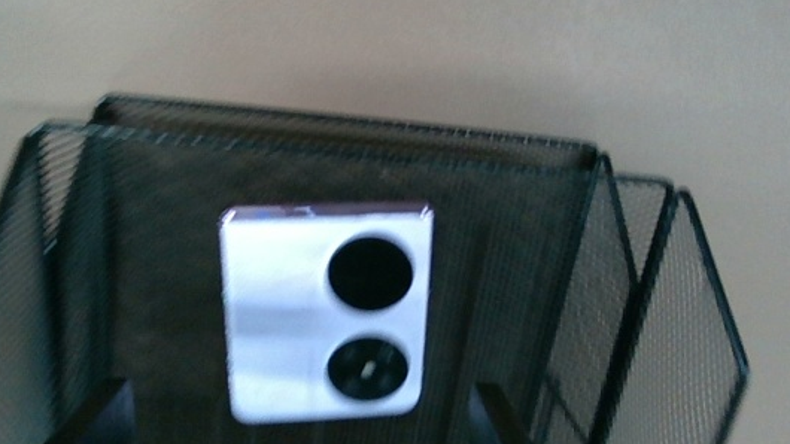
> What depth does the camera see the phone at? Tell me briefly.
From where the picture was taken, the phone is about 208 mm away.
> Teleop here, how wide is the phone so I can set the jaws? Tell me briefly.
The breadth of the phone is about 74 mm.
